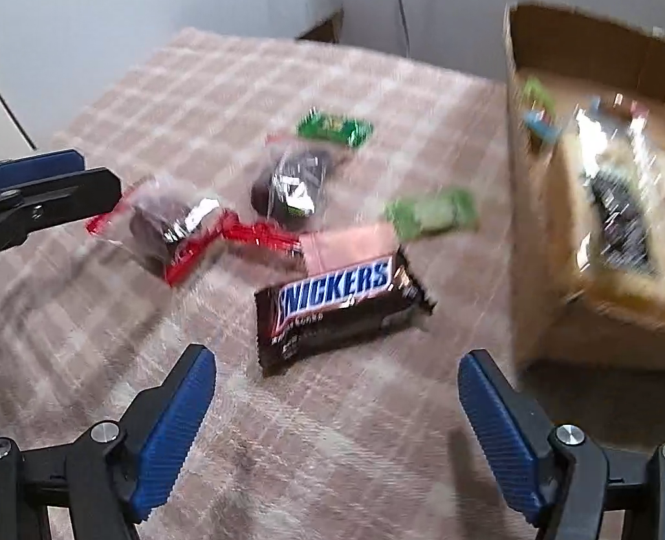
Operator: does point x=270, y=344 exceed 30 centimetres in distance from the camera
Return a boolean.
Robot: False
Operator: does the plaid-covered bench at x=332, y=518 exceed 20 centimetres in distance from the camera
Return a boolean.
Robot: False
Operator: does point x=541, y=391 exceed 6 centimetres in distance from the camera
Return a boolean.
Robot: True
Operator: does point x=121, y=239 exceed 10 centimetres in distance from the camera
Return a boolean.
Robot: True
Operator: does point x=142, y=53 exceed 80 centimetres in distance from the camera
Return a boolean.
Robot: False
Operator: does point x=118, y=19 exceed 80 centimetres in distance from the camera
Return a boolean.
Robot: False
